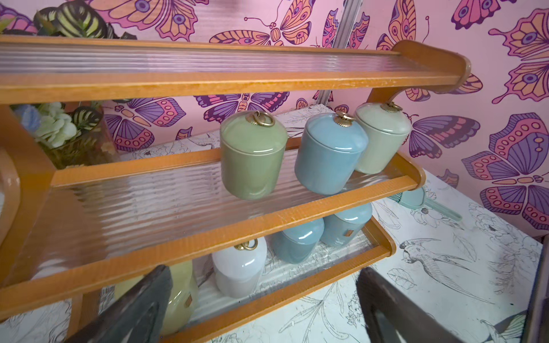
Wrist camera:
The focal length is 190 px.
Input: Looking at this photo, what's the depth of the pale green canister near (383, 139) in cm? Roughly is fine.
Output: approx. 26 centimetres
Input: open gripper how much for the light blue canister near (330, 155) in cm? Roughly is fine.
Output: approx. 7 centimetres
Input: which is nearer, the yellow-green canister near (180, 297) or the white canister near (239, 270)
Output: the yellow-green canister
Input: Between the light blue canister near (330, 155) and the shelf near (208, 84), what's closest to the camera?
Output: the shelf
